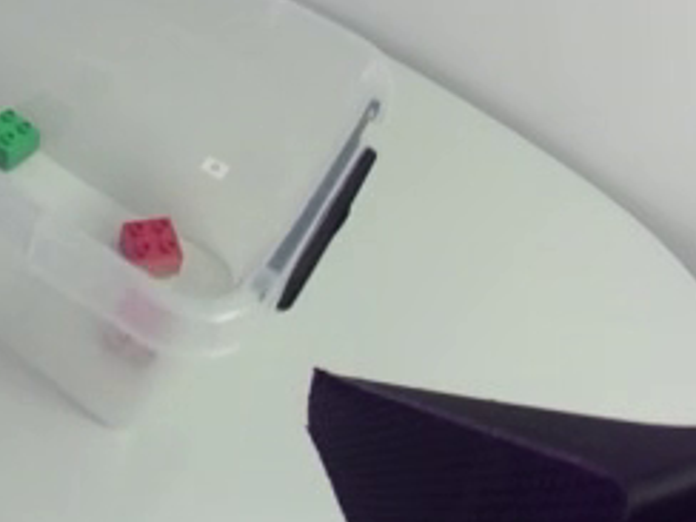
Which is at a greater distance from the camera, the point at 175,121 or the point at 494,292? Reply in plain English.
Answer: The more distant is the point at 494,292.
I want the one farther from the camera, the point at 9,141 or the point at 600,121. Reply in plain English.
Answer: Probably the point at 600,121.
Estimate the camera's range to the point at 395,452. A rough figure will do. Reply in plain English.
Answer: That's 9 cm.
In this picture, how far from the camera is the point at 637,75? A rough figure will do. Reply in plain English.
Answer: Approximately 59 cm.
